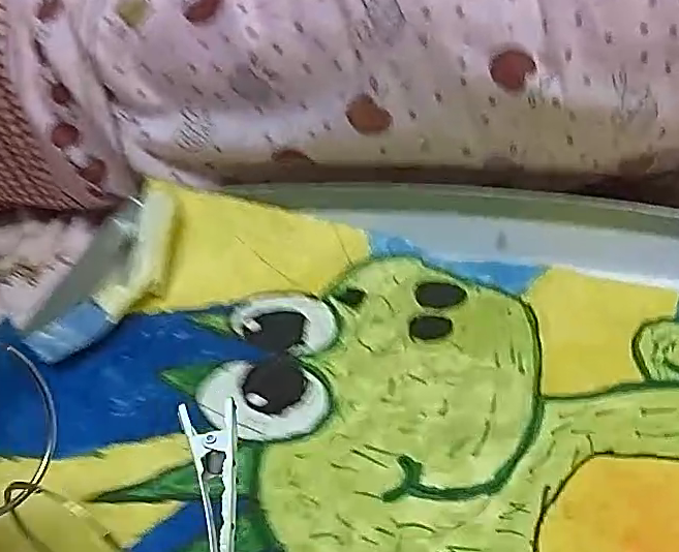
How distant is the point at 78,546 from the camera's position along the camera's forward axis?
198mm

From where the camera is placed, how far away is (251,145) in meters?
0.298

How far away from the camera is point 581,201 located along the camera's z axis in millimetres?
282

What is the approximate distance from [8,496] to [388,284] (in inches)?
7.50

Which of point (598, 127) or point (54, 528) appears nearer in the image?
point (54, 528)

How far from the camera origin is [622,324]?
258 mm

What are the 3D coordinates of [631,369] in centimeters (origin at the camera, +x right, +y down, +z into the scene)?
(12.0, 3.1, 23.9)

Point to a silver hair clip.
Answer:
[212,485]

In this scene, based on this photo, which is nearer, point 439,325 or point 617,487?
point 617,487

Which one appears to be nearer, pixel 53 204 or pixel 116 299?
pixel 116 299

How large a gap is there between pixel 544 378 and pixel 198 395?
0.141m

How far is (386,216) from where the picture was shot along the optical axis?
0.310m

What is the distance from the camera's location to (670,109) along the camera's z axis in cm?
22.9

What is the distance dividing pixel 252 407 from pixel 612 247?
0.594 feet

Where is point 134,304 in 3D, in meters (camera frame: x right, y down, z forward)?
(-0.100, 0.012, 0.301)

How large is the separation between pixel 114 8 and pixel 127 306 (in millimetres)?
152

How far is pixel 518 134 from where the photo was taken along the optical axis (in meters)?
0.260

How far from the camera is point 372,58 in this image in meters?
0.259
